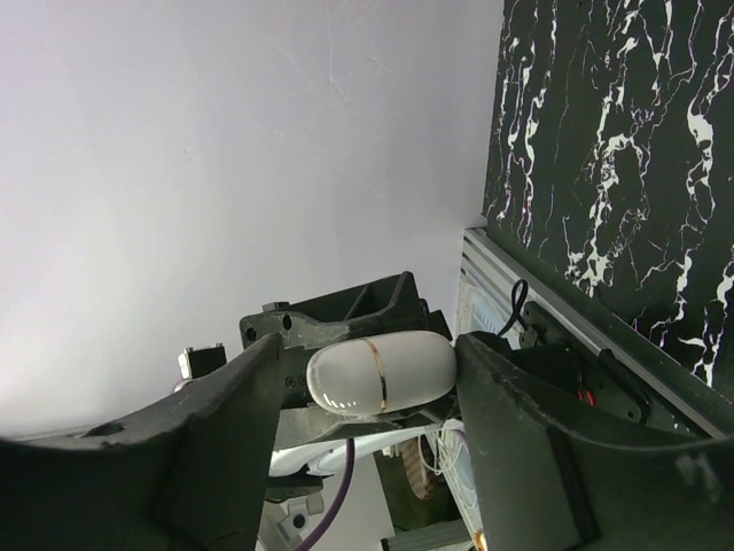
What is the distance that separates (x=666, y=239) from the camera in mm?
356

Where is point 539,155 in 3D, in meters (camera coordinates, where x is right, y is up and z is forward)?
(0.193, 0.143, 0.514)

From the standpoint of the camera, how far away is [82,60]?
52.0 cm

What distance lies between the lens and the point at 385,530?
7.554ft

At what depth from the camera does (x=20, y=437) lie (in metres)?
0.743

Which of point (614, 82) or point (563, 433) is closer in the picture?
point (563, 433)

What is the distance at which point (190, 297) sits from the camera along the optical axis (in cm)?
69.2

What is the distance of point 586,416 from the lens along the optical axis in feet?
0.252

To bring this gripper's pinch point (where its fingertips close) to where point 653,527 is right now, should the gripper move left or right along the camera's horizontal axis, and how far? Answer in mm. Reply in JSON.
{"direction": "right", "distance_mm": 31}

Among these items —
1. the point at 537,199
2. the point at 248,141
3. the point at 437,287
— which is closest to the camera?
the point at 537,199

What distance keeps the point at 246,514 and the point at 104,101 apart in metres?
0.601

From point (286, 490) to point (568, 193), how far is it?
0.441m

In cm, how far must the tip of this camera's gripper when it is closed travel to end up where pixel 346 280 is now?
58.8

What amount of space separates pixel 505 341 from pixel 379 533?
87.39 inches

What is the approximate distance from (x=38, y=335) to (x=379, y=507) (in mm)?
1954

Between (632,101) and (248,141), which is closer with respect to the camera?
(632,101)

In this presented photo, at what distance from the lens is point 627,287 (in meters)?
0.404

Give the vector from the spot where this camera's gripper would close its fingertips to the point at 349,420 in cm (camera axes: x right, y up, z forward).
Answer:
(-0.8, -4.2, 4.8)

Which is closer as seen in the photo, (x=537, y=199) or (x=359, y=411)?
(x=359, y=411)

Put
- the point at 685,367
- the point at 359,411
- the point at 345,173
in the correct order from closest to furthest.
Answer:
1. the point at 359,411
2. the point at 685,367
3. the point at 345,173

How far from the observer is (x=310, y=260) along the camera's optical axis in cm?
70.4

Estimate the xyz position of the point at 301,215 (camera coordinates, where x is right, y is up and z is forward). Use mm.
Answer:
(-104, 96, 666)

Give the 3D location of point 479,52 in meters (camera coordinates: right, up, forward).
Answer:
(0.145, 0.305, 0.596)

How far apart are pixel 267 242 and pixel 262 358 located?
0.579 m

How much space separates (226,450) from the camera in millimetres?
87

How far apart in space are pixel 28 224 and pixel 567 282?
26.92 inches

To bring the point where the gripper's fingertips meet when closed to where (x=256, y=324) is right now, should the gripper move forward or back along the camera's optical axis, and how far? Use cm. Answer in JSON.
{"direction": "forward", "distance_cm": 9.0}
